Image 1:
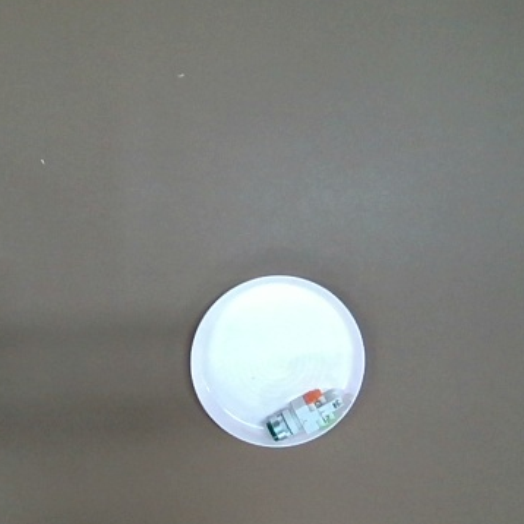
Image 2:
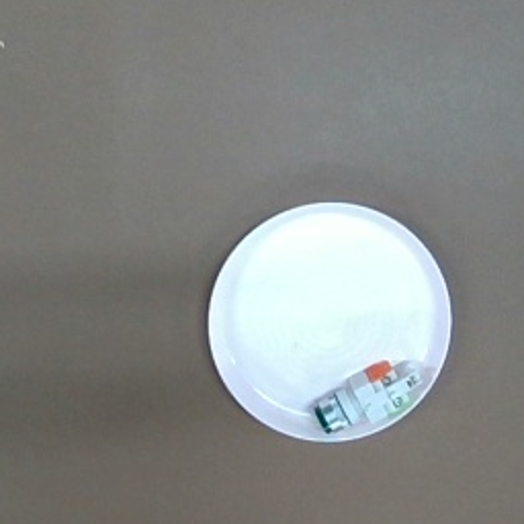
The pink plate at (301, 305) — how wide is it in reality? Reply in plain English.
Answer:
Side to side, the width of the pink plate at (301, 305) is about 18.6 cm.
